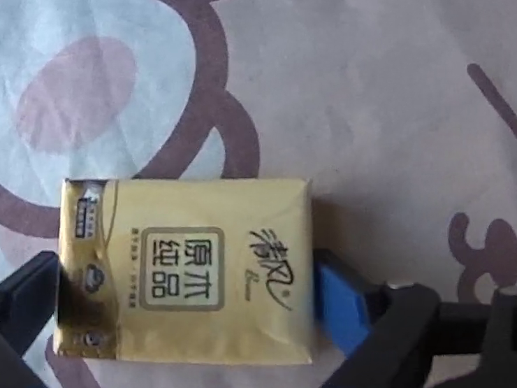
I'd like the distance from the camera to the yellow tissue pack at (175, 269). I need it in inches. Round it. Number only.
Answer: 5
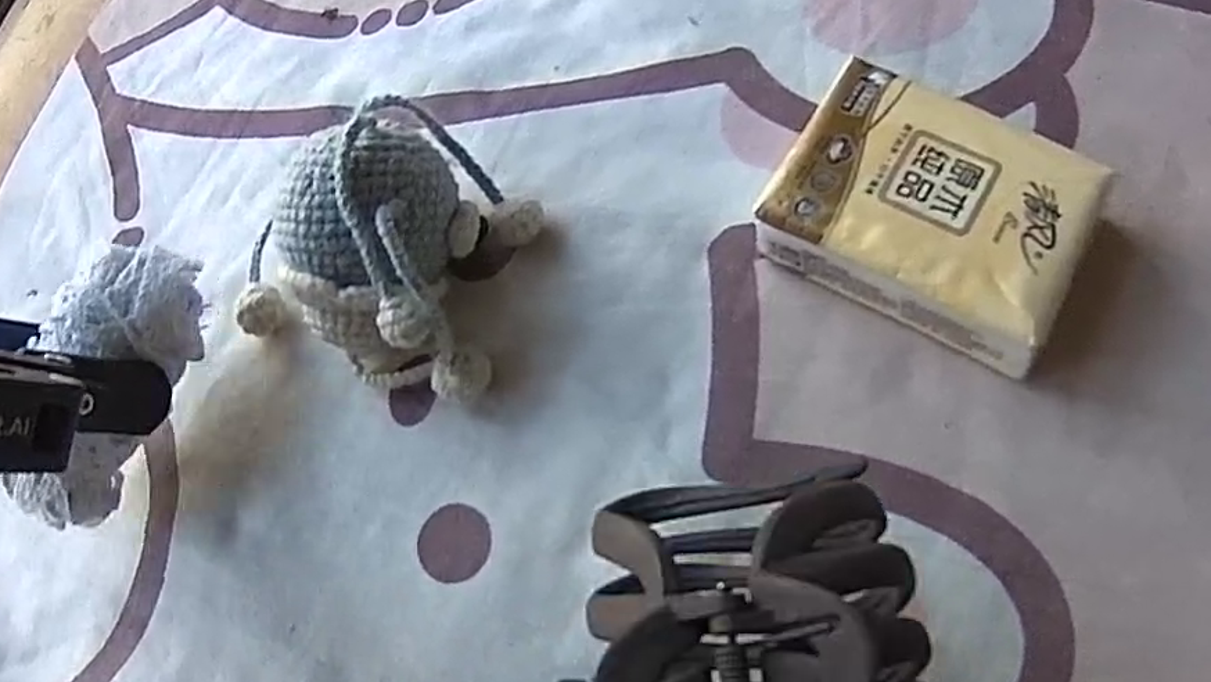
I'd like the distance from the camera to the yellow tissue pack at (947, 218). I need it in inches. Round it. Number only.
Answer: 9
